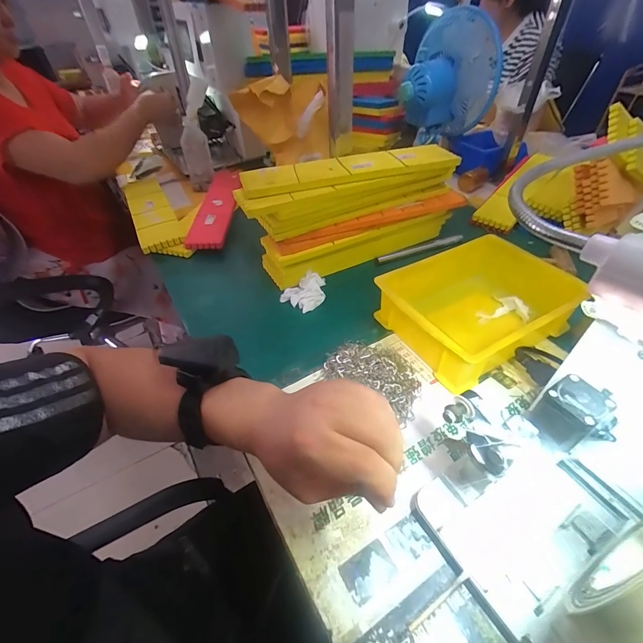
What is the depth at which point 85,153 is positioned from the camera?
0.772m

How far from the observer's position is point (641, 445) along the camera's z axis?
298 millimetres

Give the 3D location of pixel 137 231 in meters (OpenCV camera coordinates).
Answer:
(-0.363, -0.178, 0.673)

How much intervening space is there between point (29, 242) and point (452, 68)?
1093mm

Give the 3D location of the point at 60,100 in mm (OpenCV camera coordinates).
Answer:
(-760, -642, 994)

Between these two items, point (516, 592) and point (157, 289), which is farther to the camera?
point (157, 289)

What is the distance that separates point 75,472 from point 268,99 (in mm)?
727

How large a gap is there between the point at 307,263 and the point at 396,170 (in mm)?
198

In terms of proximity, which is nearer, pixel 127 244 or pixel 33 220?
pixel 33 220

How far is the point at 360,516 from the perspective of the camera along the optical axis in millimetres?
327

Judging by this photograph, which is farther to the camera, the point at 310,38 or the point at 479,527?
the point at 310,38

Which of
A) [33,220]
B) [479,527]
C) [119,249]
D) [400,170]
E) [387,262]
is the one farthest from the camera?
[119,249]

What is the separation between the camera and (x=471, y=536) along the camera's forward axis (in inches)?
11.43

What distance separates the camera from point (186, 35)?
3.028 ft

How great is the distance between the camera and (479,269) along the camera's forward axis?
56.3 centimetres

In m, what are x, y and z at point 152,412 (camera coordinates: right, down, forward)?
(-0.160, 0.086, 0.322)

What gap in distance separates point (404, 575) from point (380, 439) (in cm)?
16.8

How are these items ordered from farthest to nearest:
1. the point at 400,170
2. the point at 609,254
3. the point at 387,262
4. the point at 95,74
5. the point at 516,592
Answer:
the point at 95,74, the point at 387,262, the point at 400,170, the point at 516,592, the point at 609,254

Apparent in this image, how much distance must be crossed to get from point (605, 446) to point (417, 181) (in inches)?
17.52

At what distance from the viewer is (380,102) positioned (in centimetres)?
77.2

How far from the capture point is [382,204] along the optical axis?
1.919 feet

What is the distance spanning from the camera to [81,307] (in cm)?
101.9

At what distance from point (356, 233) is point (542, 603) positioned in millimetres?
494
